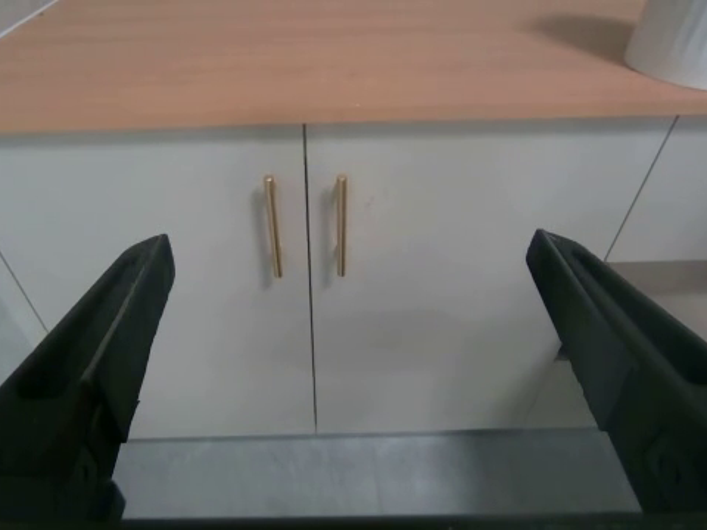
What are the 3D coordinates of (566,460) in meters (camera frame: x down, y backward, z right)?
(0.434, -1.099, 0.469)

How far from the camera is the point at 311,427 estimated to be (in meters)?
0.968

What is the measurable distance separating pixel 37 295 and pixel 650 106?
30.96 inches

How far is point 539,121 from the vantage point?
1.785 feet

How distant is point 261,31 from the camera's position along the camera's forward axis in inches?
28.15

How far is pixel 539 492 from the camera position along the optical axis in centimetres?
104.7

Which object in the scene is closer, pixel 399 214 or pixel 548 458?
pixel 399 214

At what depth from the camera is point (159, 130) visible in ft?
1.627

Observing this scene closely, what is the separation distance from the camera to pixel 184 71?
22.28 inches

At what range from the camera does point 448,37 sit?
720mm

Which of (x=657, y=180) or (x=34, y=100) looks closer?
(x=34, y=100)

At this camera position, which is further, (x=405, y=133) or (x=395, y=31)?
(x=395, y=31)

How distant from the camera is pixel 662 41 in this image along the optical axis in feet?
1.843

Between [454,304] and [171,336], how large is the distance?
0.434 m

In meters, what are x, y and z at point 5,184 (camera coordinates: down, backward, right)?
(-0.091, -0.513, -0.394)

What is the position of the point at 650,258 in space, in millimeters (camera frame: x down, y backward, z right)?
(-9, -720, 421)

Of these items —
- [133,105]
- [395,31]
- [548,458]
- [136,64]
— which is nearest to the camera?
[133,105]

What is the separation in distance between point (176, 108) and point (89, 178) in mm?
138

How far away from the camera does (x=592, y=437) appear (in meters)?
1.129

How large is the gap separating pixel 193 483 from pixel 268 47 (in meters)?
0.879

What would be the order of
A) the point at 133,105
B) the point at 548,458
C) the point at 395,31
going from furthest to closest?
the point at 548,458
the point at 395,31
the point at 133,105

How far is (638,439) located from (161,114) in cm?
49.5

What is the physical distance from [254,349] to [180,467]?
462mm
